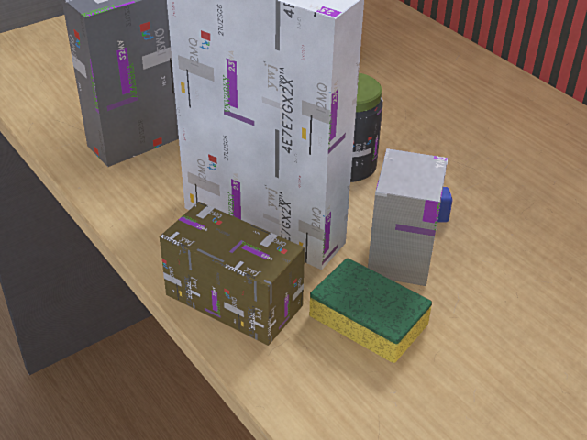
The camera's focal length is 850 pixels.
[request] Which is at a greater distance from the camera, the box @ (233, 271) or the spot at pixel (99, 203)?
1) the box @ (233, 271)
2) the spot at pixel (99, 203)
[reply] 2)
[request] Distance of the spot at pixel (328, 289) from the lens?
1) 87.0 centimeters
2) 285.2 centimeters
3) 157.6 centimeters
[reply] 1)
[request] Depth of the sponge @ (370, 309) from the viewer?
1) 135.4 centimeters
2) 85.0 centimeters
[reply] 2)
